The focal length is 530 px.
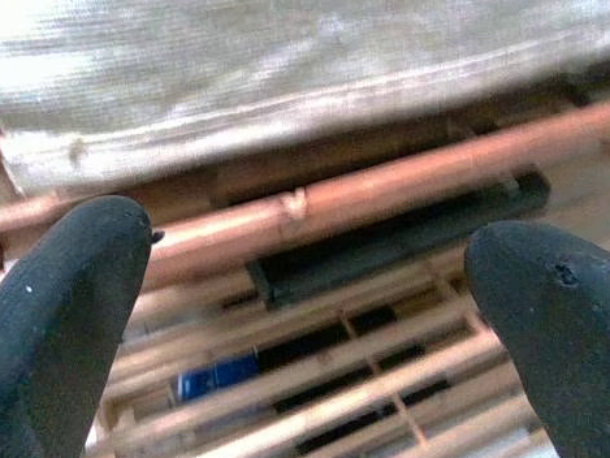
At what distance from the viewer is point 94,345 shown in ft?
0.25

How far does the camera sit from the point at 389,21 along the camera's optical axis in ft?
0.53

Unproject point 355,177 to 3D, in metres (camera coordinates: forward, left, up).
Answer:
(0.200, -0.019, 0.020)

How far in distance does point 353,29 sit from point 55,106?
9.3 centimetres

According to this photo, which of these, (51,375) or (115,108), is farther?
(115,108)

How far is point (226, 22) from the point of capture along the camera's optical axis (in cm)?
14.1

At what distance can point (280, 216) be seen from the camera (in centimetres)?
18.8

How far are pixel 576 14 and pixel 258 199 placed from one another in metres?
0.14

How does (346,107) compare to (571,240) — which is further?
(346,107)

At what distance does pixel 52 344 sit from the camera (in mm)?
63

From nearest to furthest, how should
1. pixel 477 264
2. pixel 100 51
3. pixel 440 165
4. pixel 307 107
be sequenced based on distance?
1. pixel 477 264
2. pixel 100 51
3. pixel 307 107
4. pixel 440 165

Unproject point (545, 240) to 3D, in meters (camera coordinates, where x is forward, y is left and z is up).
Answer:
(0.083, -0.037, -0.002)

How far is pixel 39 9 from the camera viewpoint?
0.406 ft

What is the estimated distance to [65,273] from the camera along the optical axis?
0.07 meters

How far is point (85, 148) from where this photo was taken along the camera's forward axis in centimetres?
15.0

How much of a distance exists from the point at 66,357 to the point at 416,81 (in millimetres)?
154

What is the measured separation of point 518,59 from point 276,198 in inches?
4.22

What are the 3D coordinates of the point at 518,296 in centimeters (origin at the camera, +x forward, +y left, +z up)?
(8.9, -3.5, -1.1)

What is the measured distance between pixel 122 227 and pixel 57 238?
0.01 metres

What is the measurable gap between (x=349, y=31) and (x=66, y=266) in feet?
0.40

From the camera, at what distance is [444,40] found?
177 millimetres

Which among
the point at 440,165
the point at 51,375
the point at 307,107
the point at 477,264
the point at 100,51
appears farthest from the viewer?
the point at 440,165

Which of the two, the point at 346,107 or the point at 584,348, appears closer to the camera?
the point at 584,348
